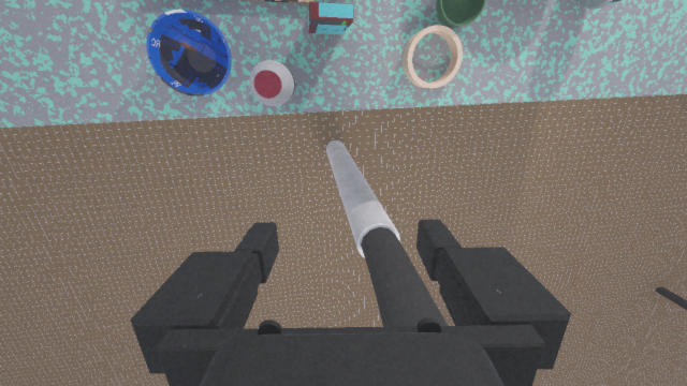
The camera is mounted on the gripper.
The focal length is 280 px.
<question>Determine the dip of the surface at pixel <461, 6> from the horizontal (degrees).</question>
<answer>0°.</answer>
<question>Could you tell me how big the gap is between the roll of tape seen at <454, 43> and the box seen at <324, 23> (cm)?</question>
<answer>10.5 cm.</answer>
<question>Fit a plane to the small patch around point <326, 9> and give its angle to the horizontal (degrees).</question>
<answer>1°.</answer>
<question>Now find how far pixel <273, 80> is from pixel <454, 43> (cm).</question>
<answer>31.0 cm.</answer>
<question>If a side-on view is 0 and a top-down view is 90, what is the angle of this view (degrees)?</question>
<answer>67°.</answer>
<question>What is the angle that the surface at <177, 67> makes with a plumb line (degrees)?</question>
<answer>41°.</answer>
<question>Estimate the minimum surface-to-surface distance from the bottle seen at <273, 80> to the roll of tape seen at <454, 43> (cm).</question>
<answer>18.0 cm.</answer>
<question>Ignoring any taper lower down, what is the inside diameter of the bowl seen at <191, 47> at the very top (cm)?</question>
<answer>10.0 cm.</answer>
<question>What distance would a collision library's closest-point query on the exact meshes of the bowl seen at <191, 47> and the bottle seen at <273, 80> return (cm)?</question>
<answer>3.6 cm.</answer>
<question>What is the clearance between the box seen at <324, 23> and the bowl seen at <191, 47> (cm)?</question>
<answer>11.3 cm.</answer>
